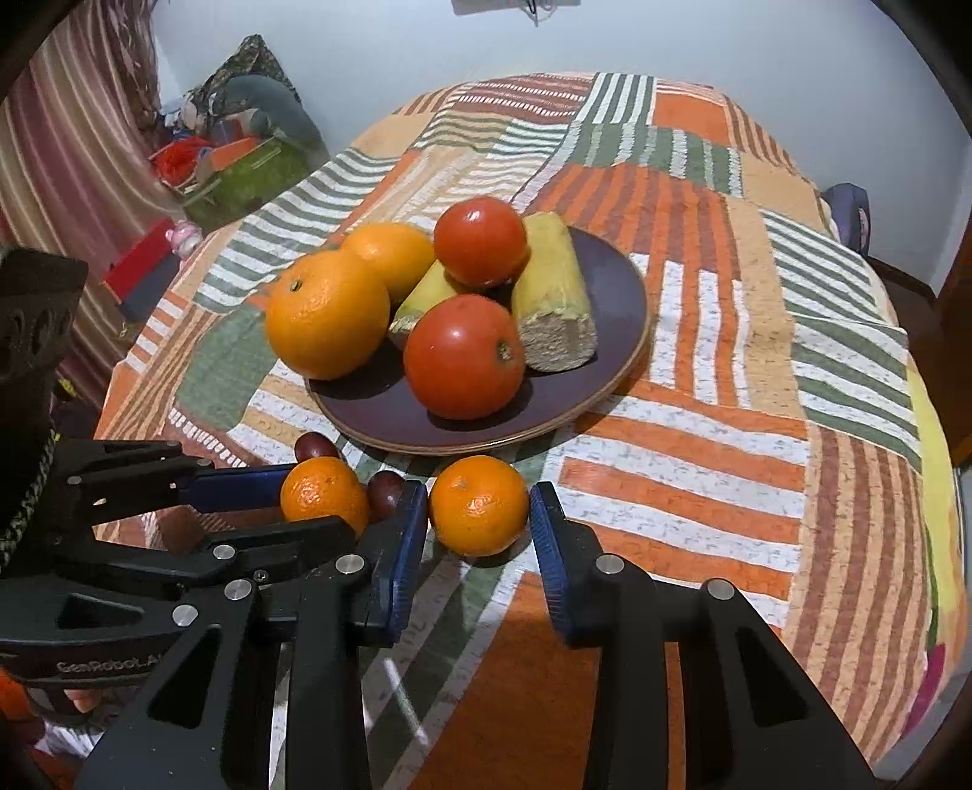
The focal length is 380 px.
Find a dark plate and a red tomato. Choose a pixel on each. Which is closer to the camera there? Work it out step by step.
Dark plate: at (372, 404), depth ≈ 18.3 cm
Red tomato: at (463, 349), depth ≈ 13.5 cm
Compare the depths: 13.5 < 18.3
Closer: red tomato
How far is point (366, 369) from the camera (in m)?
0.20
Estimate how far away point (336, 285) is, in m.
0.16
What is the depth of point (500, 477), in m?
0.11
